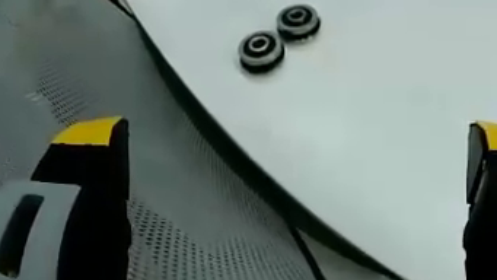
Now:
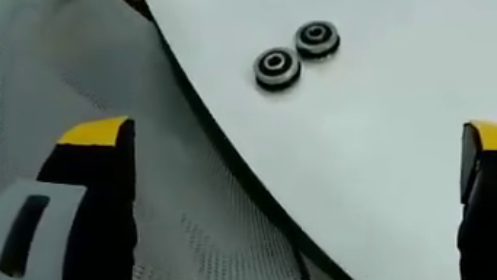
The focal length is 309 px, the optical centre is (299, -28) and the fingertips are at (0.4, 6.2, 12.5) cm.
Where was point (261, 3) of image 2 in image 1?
out of view
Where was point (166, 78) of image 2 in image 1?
[150, 68]
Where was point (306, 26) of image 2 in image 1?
[287, 10]
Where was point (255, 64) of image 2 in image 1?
[240, 47]
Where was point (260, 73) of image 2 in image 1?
[244, 55]
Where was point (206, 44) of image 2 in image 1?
[187, 35]
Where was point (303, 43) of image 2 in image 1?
[285, 25]
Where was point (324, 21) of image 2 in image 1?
[304, 4]
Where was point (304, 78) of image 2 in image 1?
[287, 59]
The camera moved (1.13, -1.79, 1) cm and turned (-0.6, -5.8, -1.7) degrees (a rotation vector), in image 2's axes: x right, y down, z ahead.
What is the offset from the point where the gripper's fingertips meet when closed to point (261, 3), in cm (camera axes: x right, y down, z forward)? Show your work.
In image 1: out of view, so can't triangulate
Depth by eye ≈ 38.6 cm
Right of the camera = (x − centre x) × depth ÷ focal length = (261 − 299) × 38.6 ÷ 309 = -4.7 cm
Down from the camera = (y − centre y) × depth ÷ focal length = (3 − (-28)) × 38.6 ÷ 309 = 3.9 cm
Offset = (right, down, depth) − fingertips = (-4.7, 3.9, 38.6) − (0.4, 6.2, 12.5) = (-5.1, -2.3, 26.1) cm
Between the fingers? no
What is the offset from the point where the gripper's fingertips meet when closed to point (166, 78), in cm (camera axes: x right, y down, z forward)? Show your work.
In image 1: (150, 68)
Lens distortion: significant, but it mostly cancels in the depth
Corrected for the turn = (150, 68) rotated by (0.6, 5.8, 1.7) degrees = (185, 57)
Shift in y = 57 − 78 = -21 px
Pixels from centre = 57 − (-28) = 85 px
Depth = (focal length × move down − pixels from centre × move ahead) ÷ shift = (309 × (-1.79) − 85 × 1) ÷ (-21) = (-553.11 − 85) ÷ (-21) = -638.11 ÷ (-21) = 30.4 cm
Right of the camera ≈ -14.6 cm
Down from the camera ≈ 11.6 cm
Offset = (right, down, depth) − fingertips = (-14.6, 11.6, 30.4) − (0.4, 6.2, 12.5) = (-15.0, 5.4, 17.9) cm
Between the fingers? no
